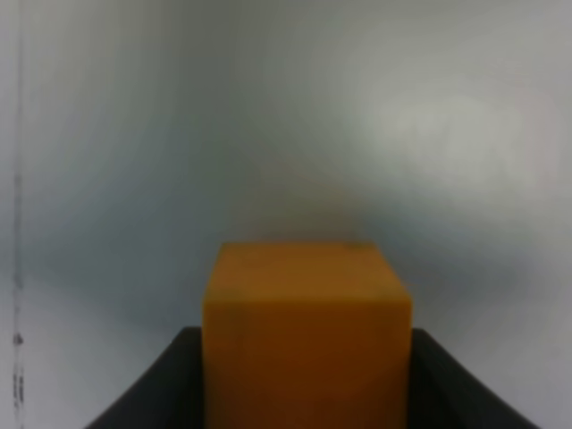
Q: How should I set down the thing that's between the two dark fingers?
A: Lower it gently until it rests flat on the surface, then open the fingers slowly.
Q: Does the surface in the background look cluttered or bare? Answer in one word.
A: Bare
Q: For the log: distance between the small matte orange cube near (304, 330) and point (537, 298) (millimeters)? Roughly is fine. Answer in a sentence.
A: The vector from the small matte orange cube near (304, 330) to point (537, 298) has a length of 76mm.
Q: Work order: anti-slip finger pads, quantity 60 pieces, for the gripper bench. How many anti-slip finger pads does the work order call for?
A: The work order calls for 60 pieces.
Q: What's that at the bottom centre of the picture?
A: It's an orange block with flat sides.
